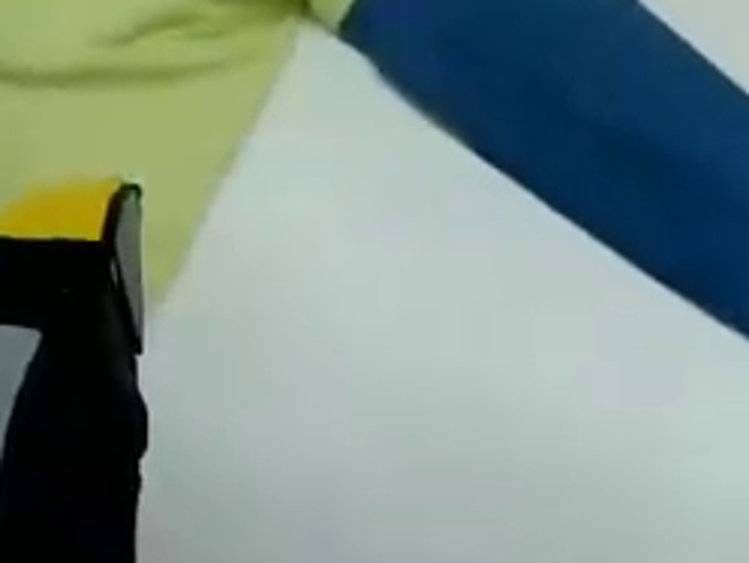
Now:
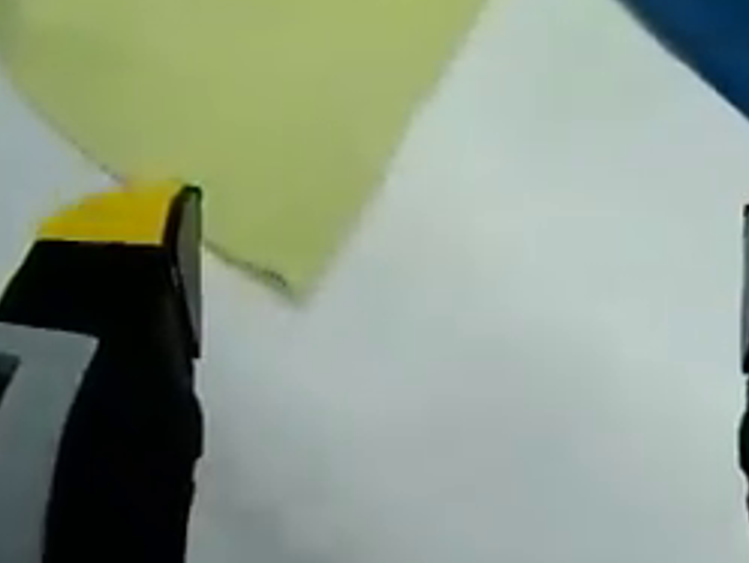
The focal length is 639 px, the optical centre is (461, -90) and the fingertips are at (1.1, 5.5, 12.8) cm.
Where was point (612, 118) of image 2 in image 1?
[384, 188]
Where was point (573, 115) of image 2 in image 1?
[348, 188]
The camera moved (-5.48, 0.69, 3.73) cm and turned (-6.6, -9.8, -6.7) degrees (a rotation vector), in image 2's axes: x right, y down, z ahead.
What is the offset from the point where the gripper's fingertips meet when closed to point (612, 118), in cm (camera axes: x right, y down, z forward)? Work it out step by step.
In image 1: (384, 188)
Lens distortion: too large to triangulate
Estimated depth ~ 21.4 cm
Right of the camera ~ 5.4 cm
Down from the camera ~ 7.4 cm
From the fingertips = (right, down, depth) - fingertips = (5.4, 7.4, 21.4) - (1.1, 5.5, 12.8) = (4.3, 1.9, 8.6) cm
If I closed now, would that point be between the fingertips? no
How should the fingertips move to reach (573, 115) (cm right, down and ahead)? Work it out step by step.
In image 1: (348, 188)
Lens distortion: too large to triangulate
Estimated depth ~ 21.5 cm
Right of the camera ~ 3.9 cm
Down from the camera ~ 7.3 cm
From the fingertips = (right, down, depth) - fingertips = (3.9, 7.3, 21.5) - (1.1, 5.5, 12.8) = (2.8, 1.8, 8.7) cm
If I closed now, would that point be between the fingertips? no
